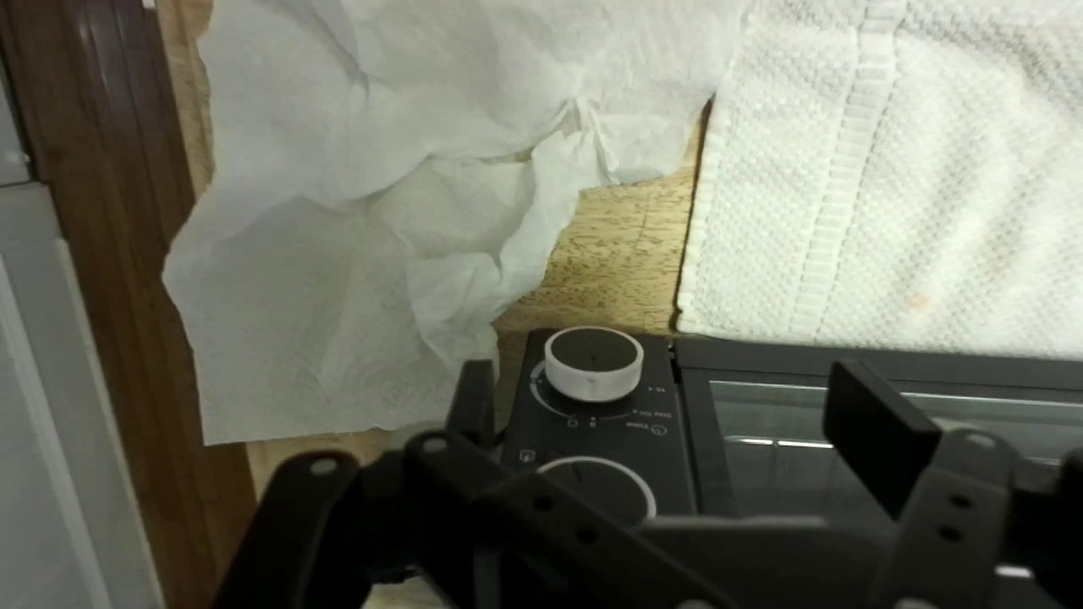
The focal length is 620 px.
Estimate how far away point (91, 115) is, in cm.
129.5
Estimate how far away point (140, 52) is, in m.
1.245
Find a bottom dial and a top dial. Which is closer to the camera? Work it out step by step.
Bottom dial: at (594, 364), depth ≈ 25.8 cm
Top dial: at (605, 488), depth ≈ 19.6 cm
Compare the depths: 19.6 < 25.8
Closer to the camera: top dial
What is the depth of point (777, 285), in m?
0.322
